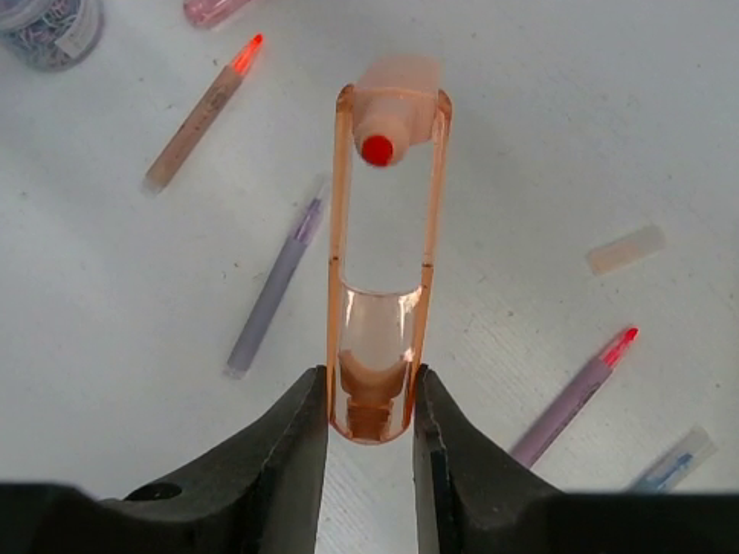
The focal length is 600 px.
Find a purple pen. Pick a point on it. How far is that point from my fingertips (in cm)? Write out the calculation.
Where the fingertips would meet: at (372, 382), depth ≈ 14.9 cm
Purple pen: at (249, 341), depth ≈ 32.2 cm
Forward = object depth - fingertip depth = 32.2 - 14.9 = 17.3 cm
Right of the fingertips ≈ -7.3 cm
Down from the fingertips ≈ -0.3 cm
Distance = √(forward² + right² + down²) = √(17.3² + (-7.3)² + (-0.3)²) = 18.8 cm
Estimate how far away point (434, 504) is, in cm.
7.9
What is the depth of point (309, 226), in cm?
32.6
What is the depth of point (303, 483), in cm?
10.4
